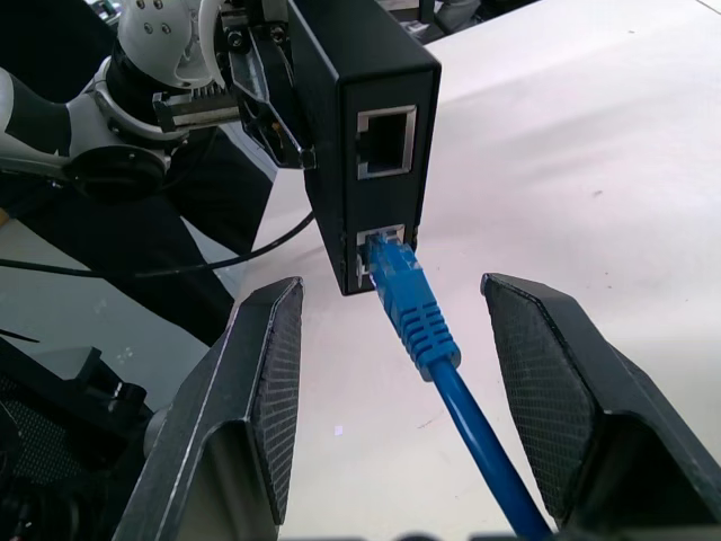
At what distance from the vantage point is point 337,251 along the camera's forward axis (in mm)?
116

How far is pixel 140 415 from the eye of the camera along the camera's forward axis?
54.4 centimetres

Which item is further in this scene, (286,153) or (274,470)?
(286,153)

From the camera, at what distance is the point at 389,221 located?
0.354 feet

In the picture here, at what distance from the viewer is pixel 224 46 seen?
0.154 metres

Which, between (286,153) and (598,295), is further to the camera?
(598,295)

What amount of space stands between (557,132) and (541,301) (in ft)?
0.891

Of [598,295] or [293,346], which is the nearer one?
[293,346]

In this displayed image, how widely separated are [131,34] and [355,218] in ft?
0.659

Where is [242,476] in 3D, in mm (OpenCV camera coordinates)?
(-15, 29, 61)

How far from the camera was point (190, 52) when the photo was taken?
0.763 feet

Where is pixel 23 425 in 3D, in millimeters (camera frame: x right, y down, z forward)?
(-332, 155, 440)

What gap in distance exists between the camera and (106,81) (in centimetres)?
26.5

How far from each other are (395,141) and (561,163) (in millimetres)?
228

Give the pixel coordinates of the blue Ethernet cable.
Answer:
[424, 327]

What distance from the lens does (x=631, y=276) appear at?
0.677ft

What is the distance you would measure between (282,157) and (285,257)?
0.214m

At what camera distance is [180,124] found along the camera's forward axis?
161mm
